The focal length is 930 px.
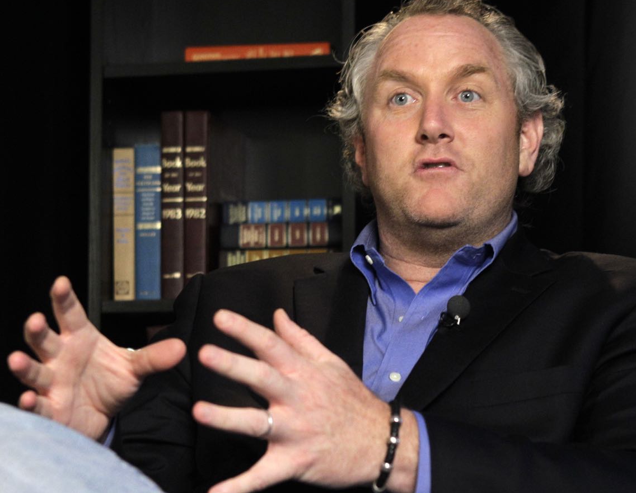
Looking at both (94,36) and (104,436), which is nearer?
(104,436)

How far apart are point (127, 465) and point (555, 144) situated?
52.8 inches

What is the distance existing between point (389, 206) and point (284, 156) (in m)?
0.80

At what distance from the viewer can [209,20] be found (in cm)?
250

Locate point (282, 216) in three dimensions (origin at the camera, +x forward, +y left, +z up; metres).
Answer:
(2.20, 0.08, 0.07)

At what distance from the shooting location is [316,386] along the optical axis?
993 mm

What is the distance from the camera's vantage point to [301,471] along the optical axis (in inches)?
38.3

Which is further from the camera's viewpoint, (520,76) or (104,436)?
(520,76)

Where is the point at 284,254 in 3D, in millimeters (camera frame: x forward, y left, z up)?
(2062, 75, -19)

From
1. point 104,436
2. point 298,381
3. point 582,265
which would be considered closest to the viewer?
point 298,381

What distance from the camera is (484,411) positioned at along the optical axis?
55.0 inches

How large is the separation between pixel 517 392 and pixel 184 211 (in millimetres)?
1033

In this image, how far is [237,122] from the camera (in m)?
2.52

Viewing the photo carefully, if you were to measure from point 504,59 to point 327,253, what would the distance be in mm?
543

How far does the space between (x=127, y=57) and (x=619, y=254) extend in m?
1.35

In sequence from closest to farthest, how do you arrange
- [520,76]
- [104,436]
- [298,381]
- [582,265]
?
[298,381] < [104,436] < [582,265] < [520,76]

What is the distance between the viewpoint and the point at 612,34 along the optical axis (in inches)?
83.2

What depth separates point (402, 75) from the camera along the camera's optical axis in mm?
1838

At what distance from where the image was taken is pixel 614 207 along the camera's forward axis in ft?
6.81

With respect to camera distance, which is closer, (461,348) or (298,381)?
(298,381)

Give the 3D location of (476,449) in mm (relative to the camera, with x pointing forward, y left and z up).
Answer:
(1121, -192, -246)

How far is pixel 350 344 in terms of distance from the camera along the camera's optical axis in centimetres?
155

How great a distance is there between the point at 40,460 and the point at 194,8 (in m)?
1.78
